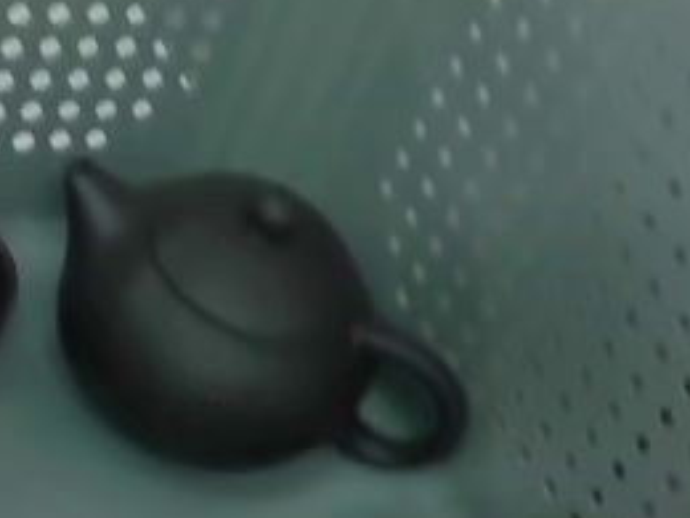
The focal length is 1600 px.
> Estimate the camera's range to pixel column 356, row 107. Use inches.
16.5 in.
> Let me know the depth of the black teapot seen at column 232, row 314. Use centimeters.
37.8 cm.
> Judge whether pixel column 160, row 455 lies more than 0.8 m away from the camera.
No.
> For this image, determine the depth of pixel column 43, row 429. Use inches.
15.4 in.
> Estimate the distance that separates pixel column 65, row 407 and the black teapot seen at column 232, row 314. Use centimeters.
5.3 cm.
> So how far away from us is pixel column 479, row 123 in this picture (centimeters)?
40.1 cm.
